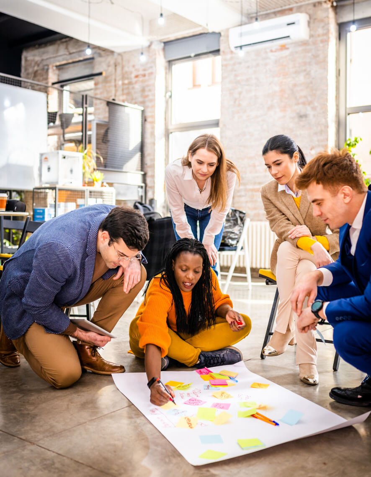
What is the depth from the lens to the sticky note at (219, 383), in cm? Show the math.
Edges: (209, 383), (227, 382)
Real span parallel to the image plane ≈ 7.7 cm
Span in the image = √((227 − 209)² + (383 − 382)²) = 18 px
Focal length ≈ 480 px
Distance = focal length × real span / span in the image = 480 × 7.7 / 18 = 205.3 cm
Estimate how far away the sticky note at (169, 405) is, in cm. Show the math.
Edges: (160, 407), (176, 405)
Real span parallel to the image plane ≈ 6.0 cm
Span in the image = √((176 − 160)² + (407 − 405)²) = 16 px
Distance = focal length × real span / span in the image = 480 × 6.0 / 16 = 180.0 cm
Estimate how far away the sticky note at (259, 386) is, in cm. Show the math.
Edges: (250, 385), (268, 386)
Real span parallel to the image plane ≈ 7.6 cm
Span in the image = √((268 − 250)² + (386 − 385)²) = 18 px
Distance = focal length × real span / span in the image = 480 × 7.6 / 18 = 202.7 cm
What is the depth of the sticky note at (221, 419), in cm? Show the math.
Edges: (214, 418), (230, 418)
Real span parallel to the image plane ≈ 5.7 cm
Span in the image = 230 − 214 = 16 px
Distance = focal length × real span / span in the image = 480 × 5.7 / 16 = 171.0 cm
